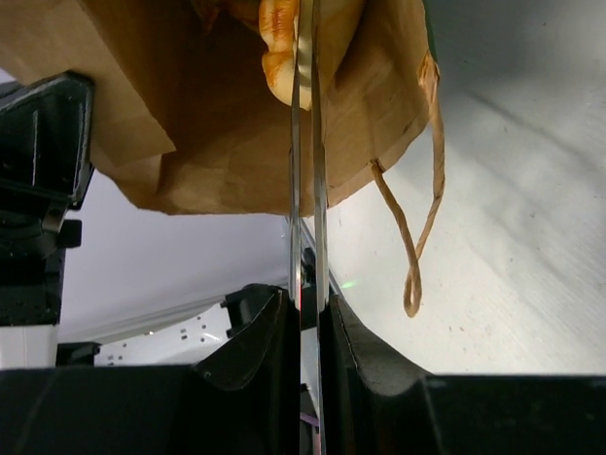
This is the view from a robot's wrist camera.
Of the spot at 226,359 and the spot at 112,299, the more distant from the viewpoint is the spot at 112,299.
As the crow flies, the spot at 112,299 to the spot at 413,370 is 82.8 cm.
In camera coordinates, the spot at 413,370 has a depth of 6.9 cm.
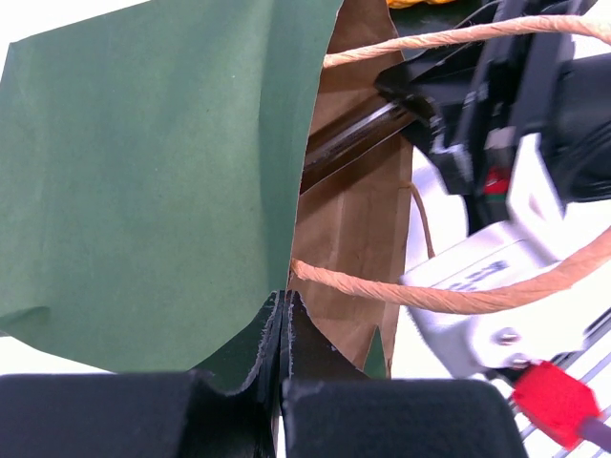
Of the spot at 30,285 and the spot at 472,343, the more distant from the viewpoint is the spot at 30,285.
As the crow flies, the spot at 284,242 to the spot at 162,187 is 9.1 cm.
In camera coordinates, the spot at 284,242 has a depth of 15.7 cm.
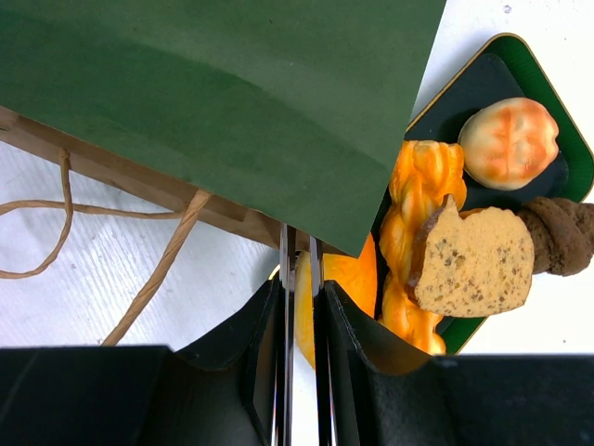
Of the spot at 135,271 and the spot at 576,166, the more distant from the viewpoint is the spot at 576,166.
As the crow flies, the spot at 112,198 to the spot at 576,166 is 41.6 cm.
In camera coordinates, the spot at 112,198 has a depth of 25.2 cm.
